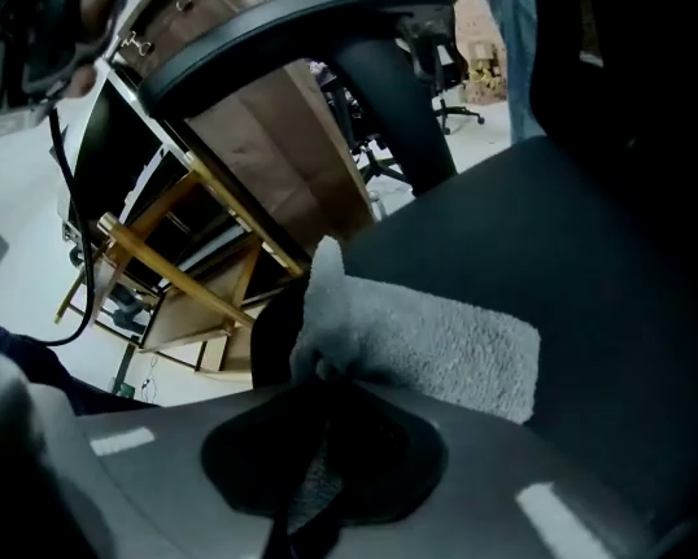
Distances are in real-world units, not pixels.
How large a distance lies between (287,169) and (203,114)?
0.224 metres

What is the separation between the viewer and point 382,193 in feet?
4.022

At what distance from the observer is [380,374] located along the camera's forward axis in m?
0.116

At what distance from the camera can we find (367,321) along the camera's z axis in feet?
0.411

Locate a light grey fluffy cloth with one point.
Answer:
(435, 341)

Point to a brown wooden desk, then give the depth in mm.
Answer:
(266, 154), 377 mm

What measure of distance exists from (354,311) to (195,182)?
0.412 metres

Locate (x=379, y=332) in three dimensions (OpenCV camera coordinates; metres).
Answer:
(0.020, 0.034, 0.123)

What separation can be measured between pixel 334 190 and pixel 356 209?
3.31 inches

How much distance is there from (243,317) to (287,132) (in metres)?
0.390

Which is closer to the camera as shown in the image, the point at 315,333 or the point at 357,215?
the point at 315,333

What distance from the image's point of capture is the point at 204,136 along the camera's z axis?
0.293 meters

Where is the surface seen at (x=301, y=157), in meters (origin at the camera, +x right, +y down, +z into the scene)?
(-0.106, -0.283, 0.400)

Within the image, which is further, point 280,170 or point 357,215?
point 357,215

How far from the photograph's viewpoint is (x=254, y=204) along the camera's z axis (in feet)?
1.403

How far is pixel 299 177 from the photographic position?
435 mm

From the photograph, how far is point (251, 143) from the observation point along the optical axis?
1.137 feet

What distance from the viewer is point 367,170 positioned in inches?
46.26
